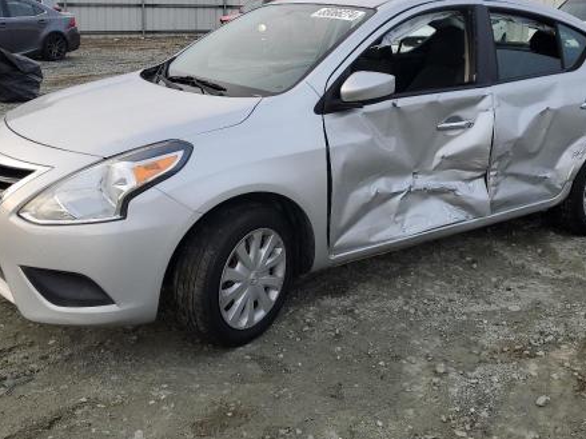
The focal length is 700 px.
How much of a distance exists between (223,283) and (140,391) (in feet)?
1.89

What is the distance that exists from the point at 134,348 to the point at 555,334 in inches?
84.2

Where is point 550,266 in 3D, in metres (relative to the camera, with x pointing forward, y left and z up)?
(4.52, -1.66, -0.30)

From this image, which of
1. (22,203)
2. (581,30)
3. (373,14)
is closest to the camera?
(22,203)

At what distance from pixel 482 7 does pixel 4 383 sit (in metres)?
3.30

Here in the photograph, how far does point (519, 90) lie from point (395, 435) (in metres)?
2.40

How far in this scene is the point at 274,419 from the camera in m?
2.93

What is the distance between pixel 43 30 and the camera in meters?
15.3

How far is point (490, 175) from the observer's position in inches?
165

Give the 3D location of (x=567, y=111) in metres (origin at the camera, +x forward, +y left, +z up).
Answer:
(4.50, -1.79, 0.70)

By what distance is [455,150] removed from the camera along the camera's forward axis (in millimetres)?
3996

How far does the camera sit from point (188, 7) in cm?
2573

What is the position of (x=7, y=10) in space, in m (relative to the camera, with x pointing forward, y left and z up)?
(14.48, 5.87, 4.32)

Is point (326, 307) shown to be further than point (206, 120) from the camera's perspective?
Yes

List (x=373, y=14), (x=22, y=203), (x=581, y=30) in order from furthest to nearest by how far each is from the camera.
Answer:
(x=581, y=30), (x=373, y=14), (x=22, y=203)

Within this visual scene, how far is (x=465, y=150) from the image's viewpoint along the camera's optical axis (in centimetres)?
403

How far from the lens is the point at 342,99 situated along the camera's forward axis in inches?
137

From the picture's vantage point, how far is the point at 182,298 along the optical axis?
124 inches

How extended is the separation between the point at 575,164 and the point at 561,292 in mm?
973

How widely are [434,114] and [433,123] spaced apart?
52 mm

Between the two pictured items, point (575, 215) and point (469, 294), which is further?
point (575, 215)

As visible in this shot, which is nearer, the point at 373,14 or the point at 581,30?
the point at 373,14

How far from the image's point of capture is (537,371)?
3.32 metres
